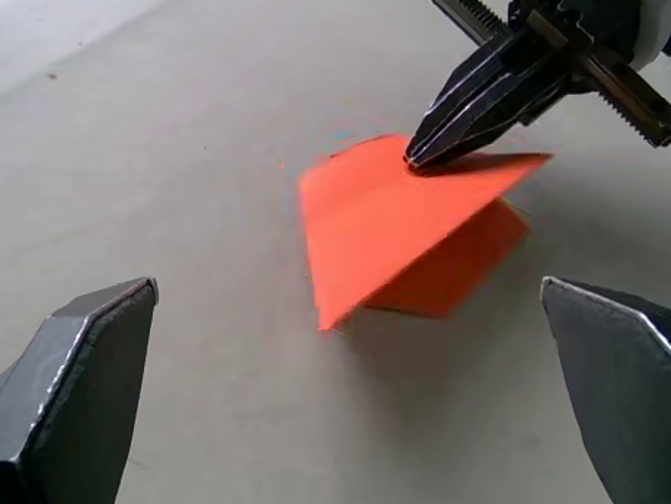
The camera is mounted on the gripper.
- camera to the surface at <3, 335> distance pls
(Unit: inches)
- 6.3 inches.
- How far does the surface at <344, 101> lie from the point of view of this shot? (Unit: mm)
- 281 millimeters.
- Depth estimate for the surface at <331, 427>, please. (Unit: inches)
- 6.7 inches.
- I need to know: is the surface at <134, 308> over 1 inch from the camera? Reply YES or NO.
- YES.
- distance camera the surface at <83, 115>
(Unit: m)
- 0.226 meters.
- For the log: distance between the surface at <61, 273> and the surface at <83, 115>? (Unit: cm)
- 7.9 centimeters.
